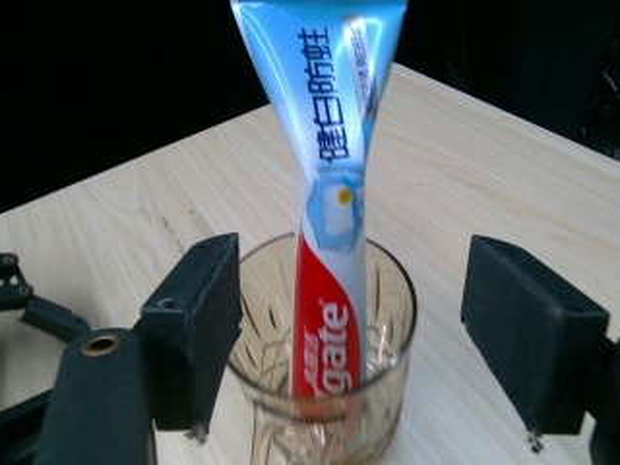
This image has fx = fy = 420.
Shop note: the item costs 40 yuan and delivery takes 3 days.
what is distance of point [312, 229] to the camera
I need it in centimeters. Approximately 13.8 cm
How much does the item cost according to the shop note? 40 yuan
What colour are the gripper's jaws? Black
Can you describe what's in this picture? A blue, white and red Colgate toothpaste tube stands in a see-through amber cup on a pale wood-look table, between two black gripper jaws.
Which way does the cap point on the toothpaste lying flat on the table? It isn't lying flat; it's standing in a cup.
